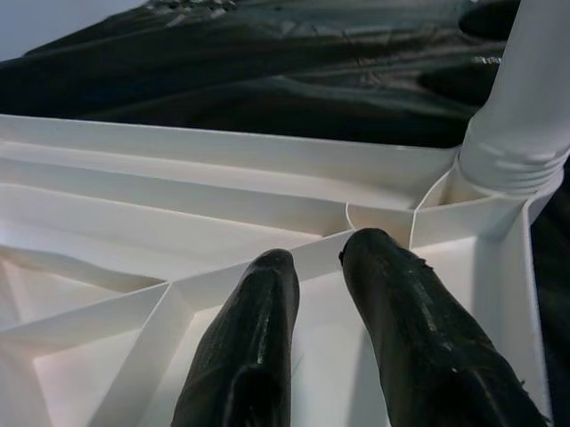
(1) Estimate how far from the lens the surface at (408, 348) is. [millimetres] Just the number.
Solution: 62
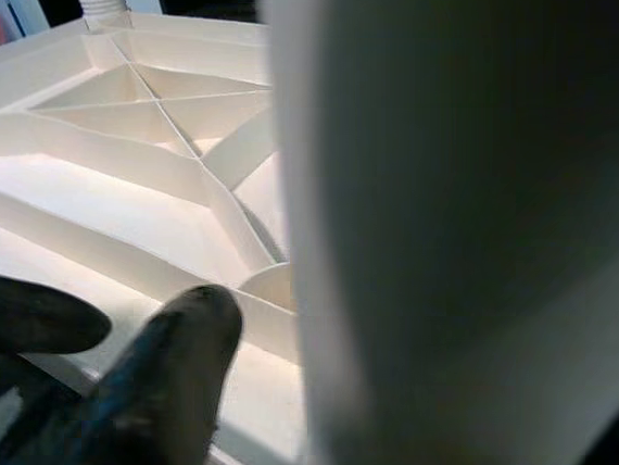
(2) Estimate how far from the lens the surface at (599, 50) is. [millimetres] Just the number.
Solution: 61
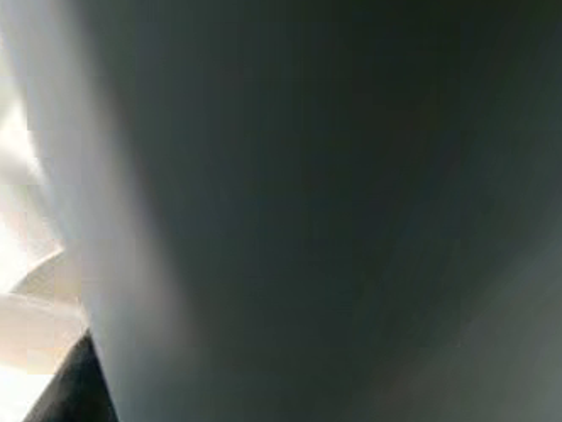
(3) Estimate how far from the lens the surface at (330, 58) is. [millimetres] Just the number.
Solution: 42
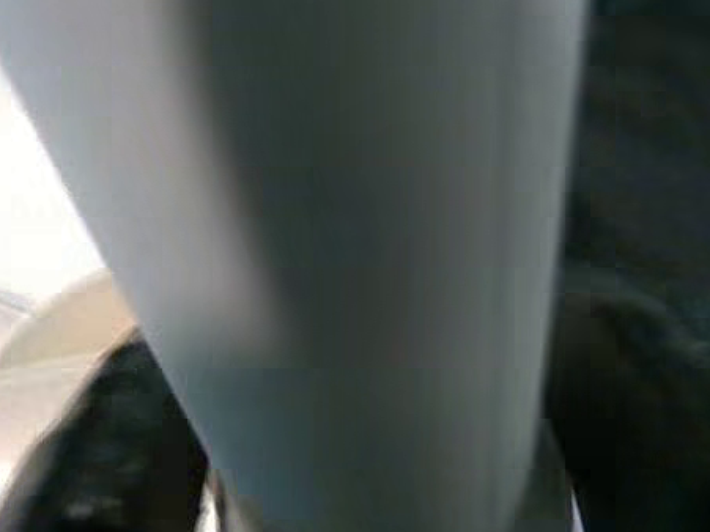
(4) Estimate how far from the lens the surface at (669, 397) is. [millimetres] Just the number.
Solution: 66
